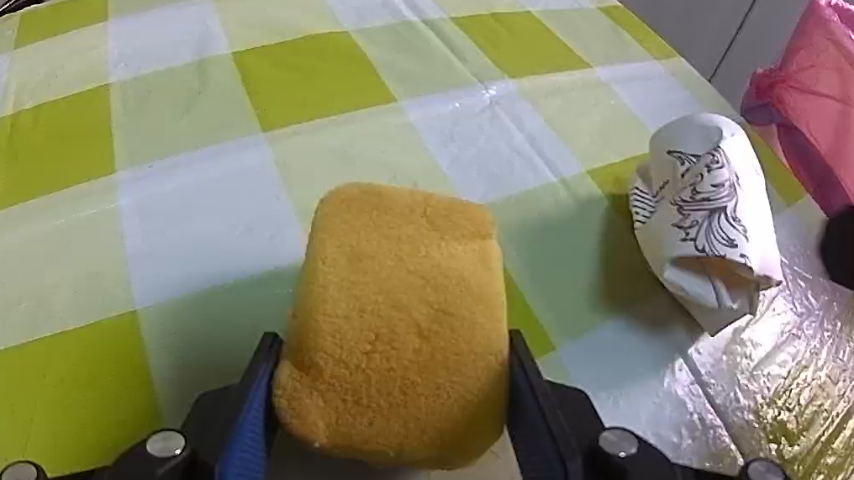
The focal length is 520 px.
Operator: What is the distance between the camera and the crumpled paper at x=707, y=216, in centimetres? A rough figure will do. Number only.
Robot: 12
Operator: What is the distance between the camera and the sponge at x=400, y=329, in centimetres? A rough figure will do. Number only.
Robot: 11
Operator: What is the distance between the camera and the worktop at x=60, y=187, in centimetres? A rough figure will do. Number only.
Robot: 16
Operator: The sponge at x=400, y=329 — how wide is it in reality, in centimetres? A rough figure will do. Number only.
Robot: 5
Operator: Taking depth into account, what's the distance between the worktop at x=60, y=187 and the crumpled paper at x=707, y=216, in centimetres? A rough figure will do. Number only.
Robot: 21
